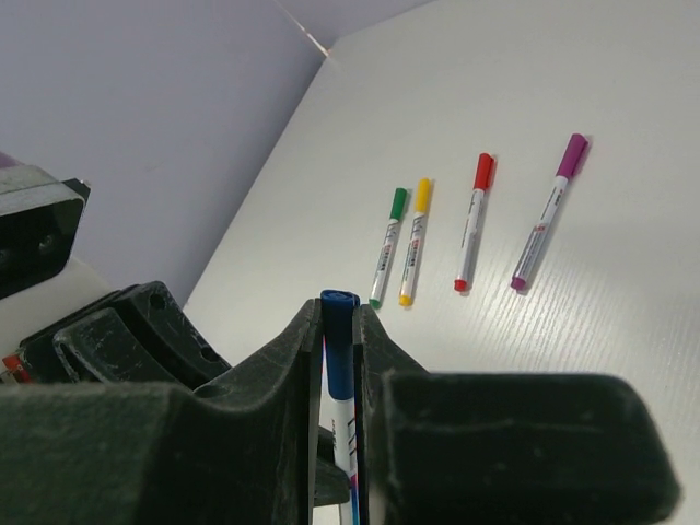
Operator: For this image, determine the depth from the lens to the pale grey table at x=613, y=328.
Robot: Approximately 276 millimeters
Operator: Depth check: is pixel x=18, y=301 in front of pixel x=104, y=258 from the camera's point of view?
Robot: Yes
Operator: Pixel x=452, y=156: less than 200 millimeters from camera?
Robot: No
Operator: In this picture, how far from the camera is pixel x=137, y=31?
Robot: Approximately 656 millimeters
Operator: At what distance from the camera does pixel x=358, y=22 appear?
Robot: Approximately 753 millimeters
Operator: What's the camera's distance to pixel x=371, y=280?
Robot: Approximately 446 millimeters
